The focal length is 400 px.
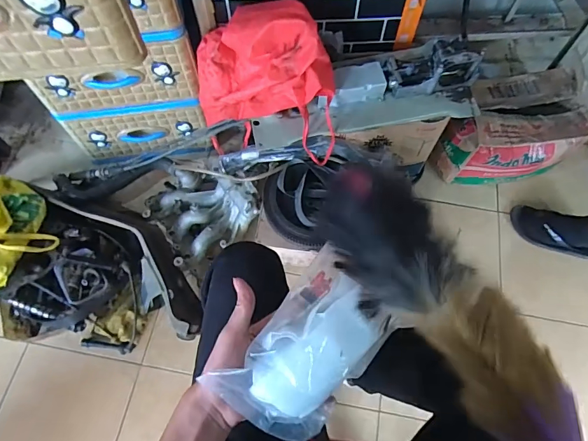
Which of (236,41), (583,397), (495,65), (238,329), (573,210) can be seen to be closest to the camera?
(238,329)

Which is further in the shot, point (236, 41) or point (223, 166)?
point (223, 166)

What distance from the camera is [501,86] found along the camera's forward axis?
1.07 meters

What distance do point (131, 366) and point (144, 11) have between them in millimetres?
800

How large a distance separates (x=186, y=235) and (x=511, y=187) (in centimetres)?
94.8

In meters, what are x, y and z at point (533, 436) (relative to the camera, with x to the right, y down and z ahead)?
(0.194, 0.175, 0.323)

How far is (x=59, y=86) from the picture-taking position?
37.20 inches

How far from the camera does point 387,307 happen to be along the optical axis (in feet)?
1.26

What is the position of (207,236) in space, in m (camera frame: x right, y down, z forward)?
(-0.223, 0.041, 1.044)

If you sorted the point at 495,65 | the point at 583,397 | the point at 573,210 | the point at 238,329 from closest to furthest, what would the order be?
1. the point at 238,329
2. the point at 583,397
3. the point at 573,210
4. the point at 495,65

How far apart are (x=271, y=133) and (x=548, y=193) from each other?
0.86m

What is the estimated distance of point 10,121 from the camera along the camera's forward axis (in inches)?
48.96

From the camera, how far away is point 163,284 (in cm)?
97.0

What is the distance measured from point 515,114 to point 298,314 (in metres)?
0.95

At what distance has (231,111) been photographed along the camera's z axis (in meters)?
0.95

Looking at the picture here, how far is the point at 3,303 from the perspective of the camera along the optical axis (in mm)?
972

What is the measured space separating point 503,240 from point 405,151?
38.4 cm

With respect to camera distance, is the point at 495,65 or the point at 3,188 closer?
the point at 3,188

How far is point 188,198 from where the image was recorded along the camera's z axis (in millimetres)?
1090

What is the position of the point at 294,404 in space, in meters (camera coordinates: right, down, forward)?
(0.000, 0.169, 0.369)

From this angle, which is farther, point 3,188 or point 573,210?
point 573,210

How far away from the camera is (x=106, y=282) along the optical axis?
996mm

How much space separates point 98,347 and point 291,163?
0.65m
